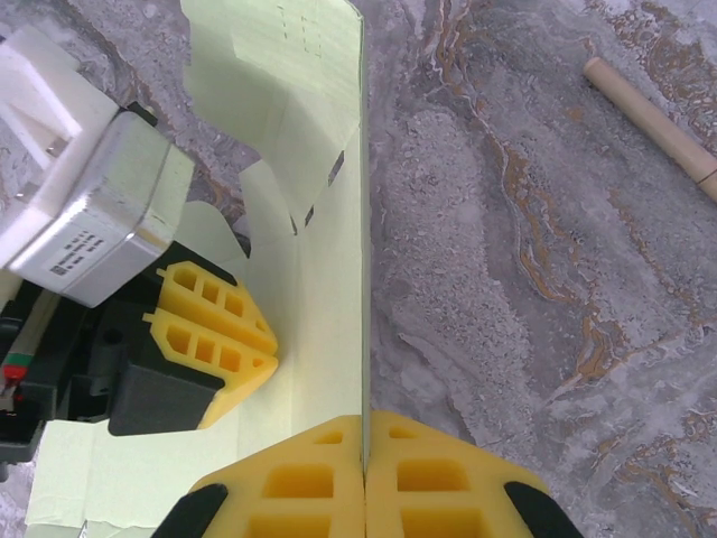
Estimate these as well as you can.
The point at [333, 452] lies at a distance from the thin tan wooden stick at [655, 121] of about 22.6 centimetres.
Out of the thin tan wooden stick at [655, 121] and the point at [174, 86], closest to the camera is the thin tan wooden stick at [655, 121].
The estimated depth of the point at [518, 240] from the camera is 22.5 centimetres.
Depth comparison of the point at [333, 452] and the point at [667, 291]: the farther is the point at [667, 291].
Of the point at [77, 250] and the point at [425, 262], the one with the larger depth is the point at [425, 262].
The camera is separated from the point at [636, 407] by 20.3 centimetres.
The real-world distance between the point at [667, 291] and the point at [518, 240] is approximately 7.2 centimetres.
